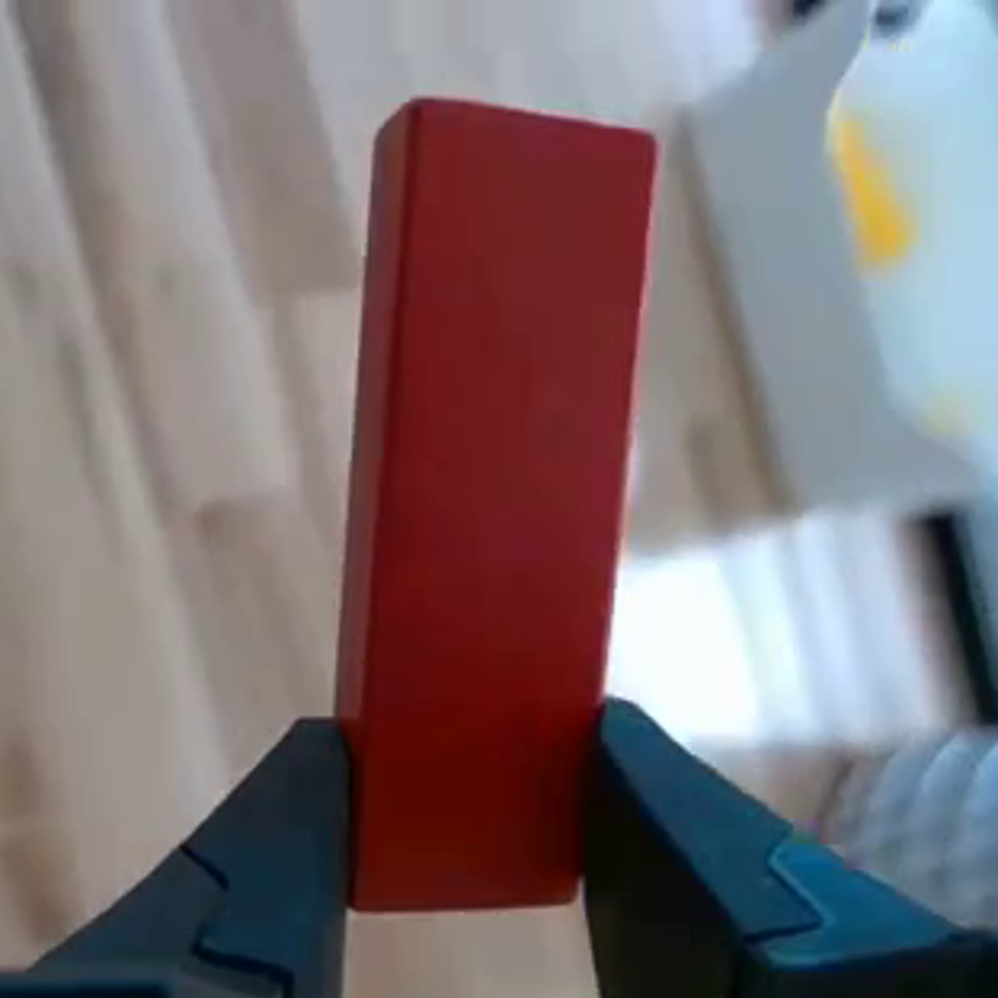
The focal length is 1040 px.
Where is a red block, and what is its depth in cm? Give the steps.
Location: (513, 190)
Edges: (458, 907), (518, 113)
Span in pixels = √((518 − 458)² + (907 − 113)²) = 796 px
Real span ≈ 7.4 cm
Distance from the camera = focal length × real span / span in pixels = 1040 × 7.4 / 796 = 9.7 cm
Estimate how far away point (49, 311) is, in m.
0.238
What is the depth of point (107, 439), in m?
0.243
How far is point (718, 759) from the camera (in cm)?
38.0
